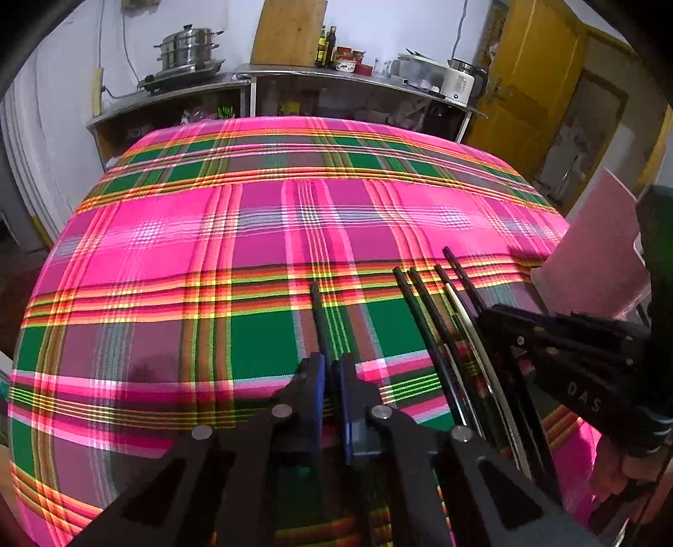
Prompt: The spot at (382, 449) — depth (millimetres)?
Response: 70 millimetres

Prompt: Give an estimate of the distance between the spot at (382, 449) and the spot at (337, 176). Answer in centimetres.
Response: 23.5 centimetres

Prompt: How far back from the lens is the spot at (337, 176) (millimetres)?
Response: 237 millimetres

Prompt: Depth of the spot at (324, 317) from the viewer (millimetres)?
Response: 144 millimetres

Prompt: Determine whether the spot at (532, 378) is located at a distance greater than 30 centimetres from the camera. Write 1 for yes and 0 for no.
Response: 0

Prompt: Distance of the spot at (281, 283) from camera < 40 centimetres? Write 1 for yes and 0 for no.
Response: 1

